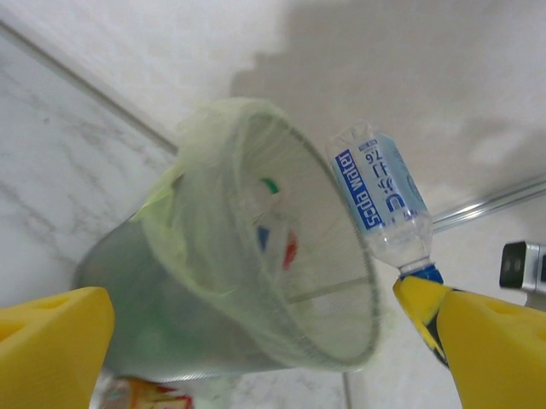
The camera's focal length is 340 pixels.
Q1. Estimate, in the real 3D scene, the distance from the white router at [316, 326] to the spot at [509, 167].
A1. Not in the image.

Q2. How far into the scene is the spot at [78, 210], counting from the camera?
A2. 0.439 meters.

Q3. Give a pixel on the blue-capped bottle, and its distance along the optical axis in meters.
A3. [380, 196], 0.289 meters

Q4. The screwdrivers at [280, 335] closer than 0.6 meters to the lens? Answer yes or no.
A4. Not visible.

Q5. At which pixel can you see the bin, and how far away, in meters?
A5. [111, 273], 0.343 meters

